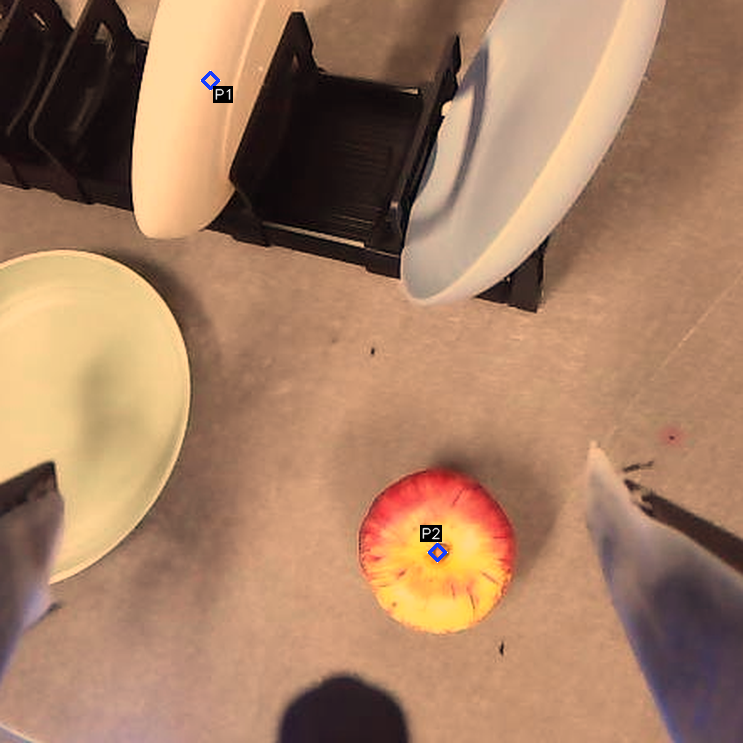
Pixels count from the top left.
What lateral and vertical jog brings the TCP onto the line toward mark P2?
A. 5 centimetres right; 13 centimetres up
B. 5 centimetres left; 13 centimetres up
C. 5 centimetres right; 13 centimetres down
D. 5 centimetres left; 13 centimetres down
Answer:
C.
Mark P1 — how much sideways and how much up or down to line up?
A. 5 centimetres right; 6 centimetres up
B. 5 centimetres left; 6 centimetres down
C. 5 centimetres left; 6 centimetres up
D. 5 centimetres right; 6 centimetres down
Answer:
C.
